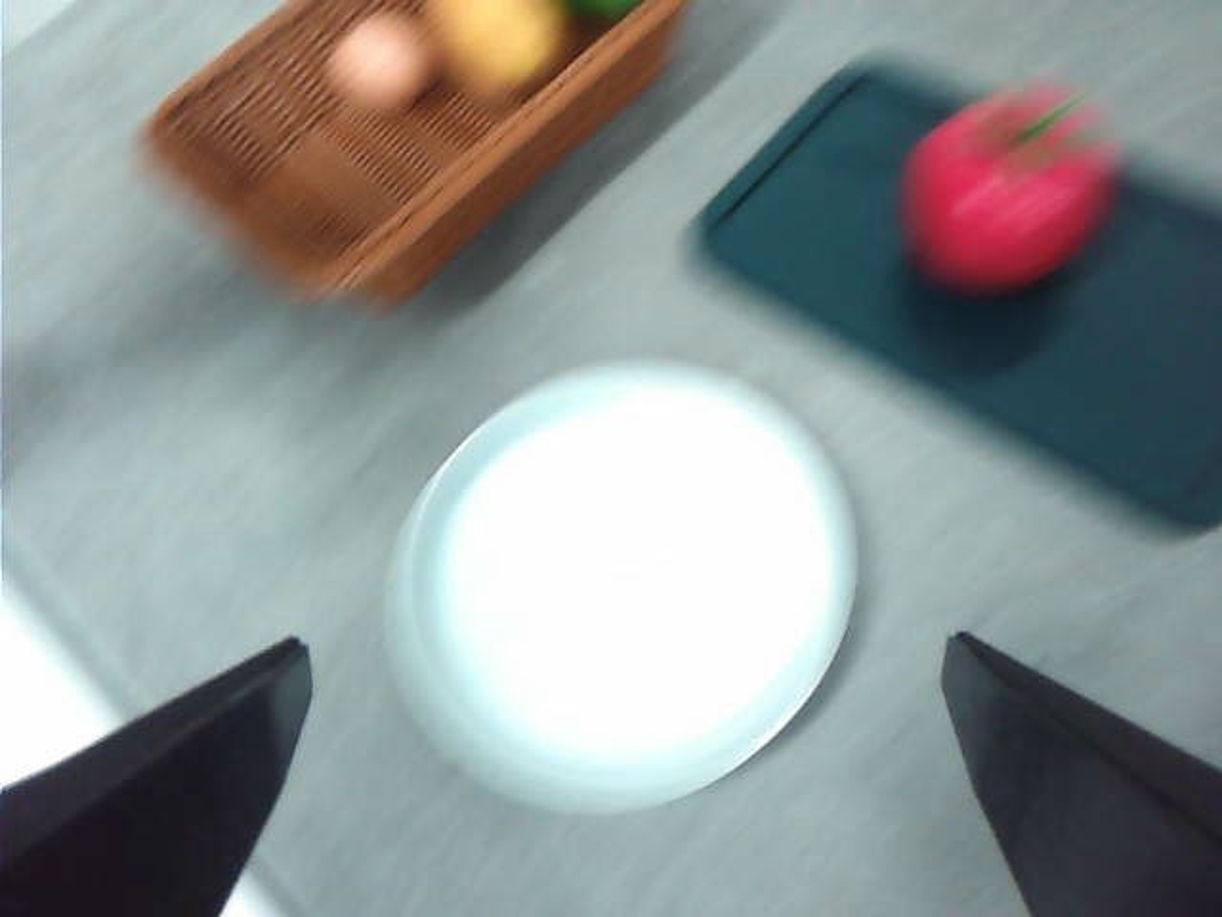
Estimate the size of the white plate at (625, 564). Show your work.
Actual size ≈ 19.8 cm
Edges: (459, 763), (782, 411)
Size in the image = √((782 - 459)² + (763 - 411)²) = 478 px
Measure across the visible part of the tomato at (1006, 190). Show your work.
Actual size ≈ 7.6 cm
Edges: (964, 110), (1050, 272)
Size in the image = √((1050 - 964)² + (272 - 110)²) = 183 px
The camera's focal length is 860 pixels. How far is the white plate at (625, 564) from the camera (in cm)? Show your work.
Distance from the camera = focal length · actual size / size in the image = 860 · 19.8 / 478 = 35.6 cm
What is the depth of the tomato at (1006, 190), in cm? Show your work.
Distance from the camera = focal length · actual size / size in the image = 860 · 7.6 / 183 = 35.7 cm
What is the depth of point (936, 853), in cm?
30.3
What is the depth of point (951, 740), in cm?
31.8
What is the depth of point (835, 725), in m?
0.328
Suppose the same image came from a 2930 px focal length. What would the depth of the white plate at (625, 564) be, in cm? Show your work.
Distance from the camera = focal length · actual size / size in the image = 2930 · 19.8 / 478 = 121.4 cm
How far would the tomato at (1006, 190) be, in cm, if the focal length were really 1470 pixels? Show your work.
Distance from the camera = focal length · actual size / size in the image = 1470 · 7.6 / 183 = 61.0 cm
